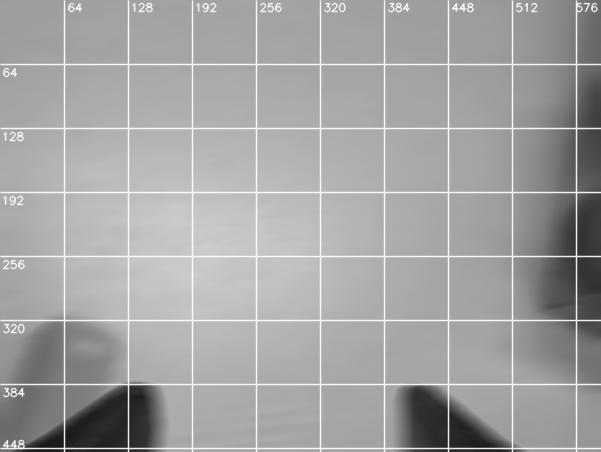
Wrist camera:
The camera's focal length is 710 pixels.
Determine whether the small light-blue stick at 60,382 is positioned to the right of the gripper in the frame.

no

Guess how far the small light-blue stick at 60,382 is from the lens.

20.3 centimetres

